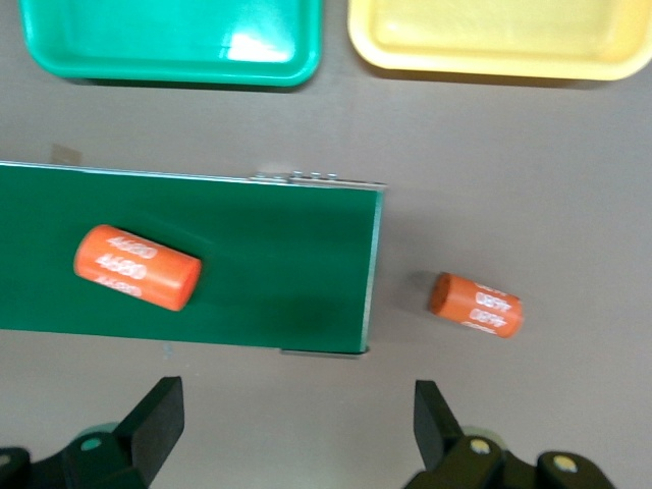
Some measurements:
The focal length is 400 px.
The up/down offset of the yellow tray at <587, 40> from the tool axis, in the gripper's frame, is 8.8 inches up.
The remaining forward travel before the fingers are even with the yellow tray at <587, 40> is 8.5 inches.
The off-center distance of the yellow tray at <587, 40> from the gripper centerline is 9.8 inches right.
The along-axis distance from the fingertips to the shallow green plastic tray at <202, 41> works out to 8.7 inches.
